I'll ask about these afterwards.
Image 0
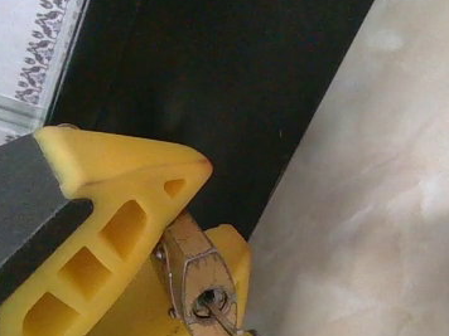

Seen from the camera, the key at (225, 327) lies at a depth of 4.5 inches.
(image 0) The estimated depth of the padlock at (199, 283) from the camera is 4.3 inches.
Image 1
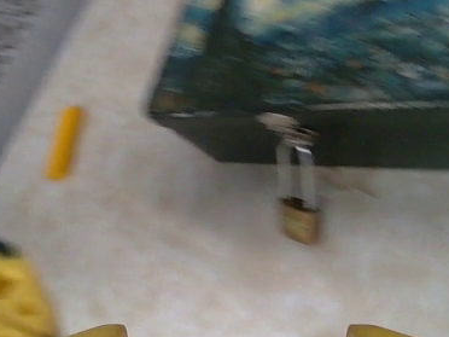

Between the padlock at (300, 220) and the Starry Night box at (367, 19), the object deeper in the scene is the padlock.
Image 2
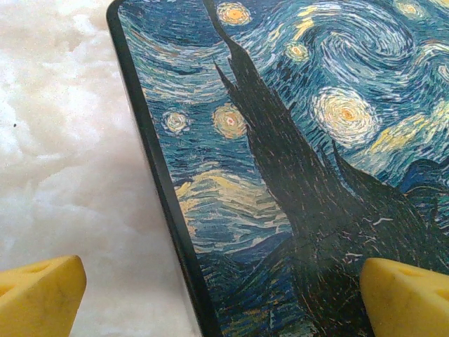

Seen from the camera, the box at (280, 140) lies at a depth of 4.3 inches.
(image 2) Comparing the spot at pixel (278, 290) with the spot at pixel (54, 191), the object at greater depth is the spot at pixel (54, 191).
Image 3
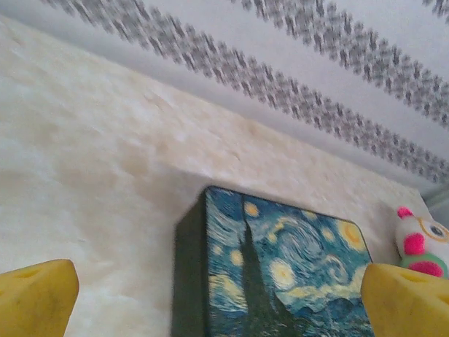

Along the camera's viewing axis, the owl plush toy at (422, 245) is 20.0 inches out.
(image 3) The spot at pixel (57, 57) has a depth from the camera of 16.7 inches.
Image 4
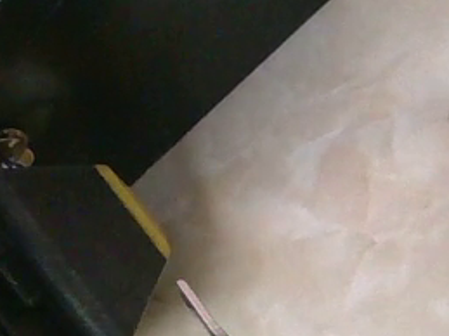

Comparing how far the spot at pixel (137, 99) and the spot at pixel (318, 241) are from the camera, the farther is the spot at pixel (137, 99).
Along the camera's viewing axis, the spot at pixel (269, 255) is 8.1 inches out.
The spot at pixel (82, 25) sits 7.5 inches from the camera.
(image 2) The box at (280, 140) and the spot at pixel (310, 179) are 0.8 inches apart.
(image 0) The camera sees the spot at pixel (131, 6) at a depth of 5.6 inches.
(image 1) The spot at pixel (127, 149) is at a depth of 19.6 inches.
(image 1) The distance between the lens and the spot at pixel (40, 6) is 28.4 inches.
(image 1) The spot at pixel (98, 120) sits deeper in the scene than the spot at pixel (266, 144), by 8.8 inches.
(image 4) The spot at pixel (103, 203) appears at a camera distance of 7.7 inches.
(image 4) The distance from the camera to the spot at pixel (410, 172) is 6.8 inches.
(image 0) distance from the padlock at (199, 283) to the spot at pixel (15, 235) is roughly 1.5 inches
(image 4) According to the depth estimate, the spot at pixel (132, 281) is 7.4 inches from the camera.
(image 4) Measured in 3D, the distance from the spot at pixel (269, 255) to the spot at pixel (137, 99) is 2.7 inches.
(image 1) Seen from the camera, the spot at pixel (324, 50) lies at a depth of 10.8 inches.
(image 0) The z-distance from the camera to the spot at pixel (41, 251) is 3.6 inches.
